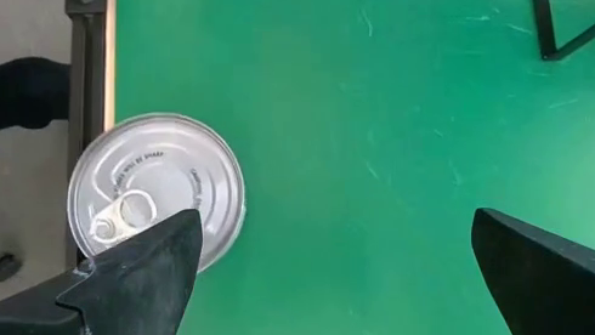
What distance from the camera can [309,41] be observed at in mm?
258

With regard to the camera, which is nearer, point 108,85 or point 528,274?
point 528,274

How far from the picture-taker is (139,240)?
0.277 ft

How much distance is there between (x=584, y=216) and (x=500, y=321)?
0.286ft

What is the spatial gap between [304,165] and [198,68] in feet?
0.301

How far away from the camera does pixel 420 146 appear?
248mm

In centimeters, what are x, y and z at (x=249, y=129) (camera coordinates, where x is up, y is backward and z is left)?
(2.4, -24.7, 3.0)

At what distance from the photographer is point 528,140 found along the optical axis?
25.1cm

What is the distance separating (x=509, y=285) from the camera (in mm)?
90

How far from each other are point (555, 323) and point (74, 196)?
0.214 m

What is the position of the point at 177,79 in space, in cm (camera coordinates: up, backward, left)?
(5.6, -25.1, 7.5)

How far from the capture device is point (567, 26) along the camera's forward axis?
0.877 feet

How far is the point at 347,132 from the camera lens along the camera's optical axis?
24.8 centimetres

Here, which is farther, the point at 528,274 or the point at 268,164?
the point at 268,164

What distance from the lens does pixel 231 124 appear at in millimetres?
247

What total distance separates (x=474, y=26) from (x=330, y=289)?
199mm

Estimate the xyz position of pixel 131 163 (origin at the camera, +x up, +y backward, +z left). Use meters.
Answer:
(0.002, -0.209, 0.087)

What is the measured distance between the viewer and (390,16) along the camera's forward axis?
0.264 meters

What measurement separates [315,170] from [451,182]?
8.6 centimetres

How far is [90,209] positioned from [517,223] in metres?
0.196
